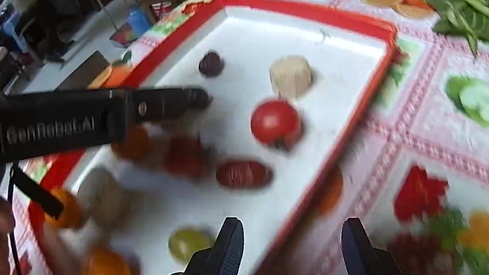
Prompt: I need to know which of the small dark purple fruit seen at (210, 66) and the real orange seen at (105, 271) is farther from the camera.
(A) the small dark purple fruit
(B) the real orange
Response: A

Prompt: need width of the red tomato seen at (276, 124)
(A) 0.5 in
(B) 0.8 in
(C) 1.3 in
Response: C

Prompt: What depth does the camera see the red tomato seen at (276, 124) at?
(A) 6.9 in
(B) 3.9 in
Response: A

